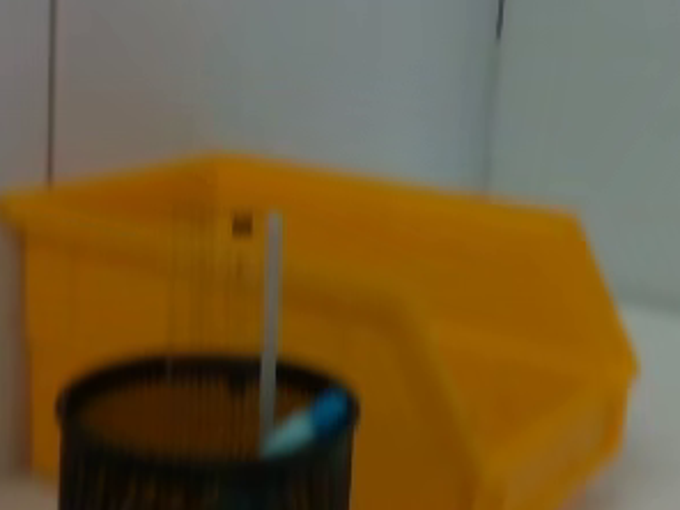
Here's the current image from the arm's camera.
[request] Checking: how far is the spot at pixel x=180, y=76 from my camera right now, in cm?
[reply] 62.3 centimetres
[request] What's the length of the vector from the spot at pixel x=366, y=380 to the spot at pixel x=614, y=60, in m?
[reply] 0.435 metres
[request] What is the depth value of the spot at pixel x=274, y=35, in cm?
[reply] 67.8 centimetres
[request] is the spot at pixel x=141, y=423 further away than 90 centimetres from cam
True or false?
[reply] False
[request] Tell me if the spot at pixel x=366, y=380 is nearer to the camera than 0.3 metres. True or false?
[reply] False
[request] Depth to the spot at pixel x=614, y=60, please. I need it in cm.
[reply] 83.9 centimetres
